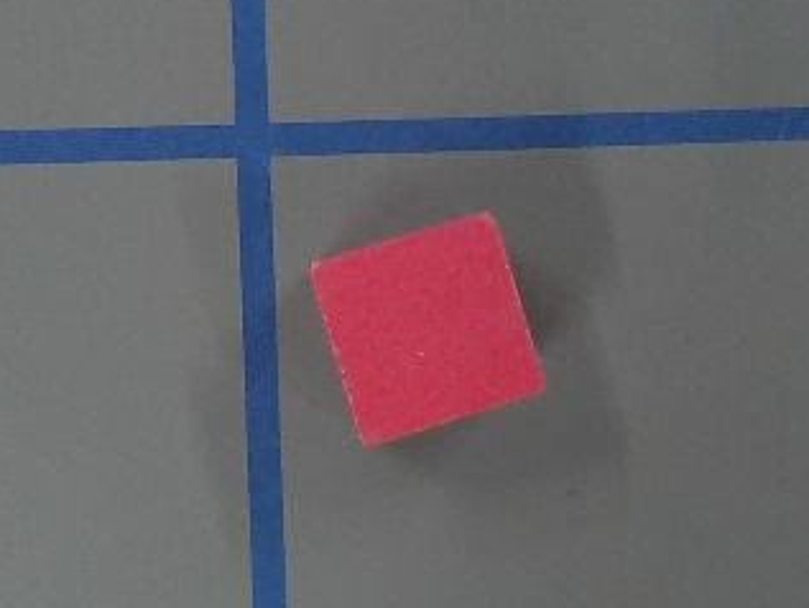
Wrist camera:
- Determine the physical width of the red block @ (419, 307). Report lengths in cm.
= 4.9
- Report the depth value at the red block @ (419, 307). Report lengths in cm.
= 30.0
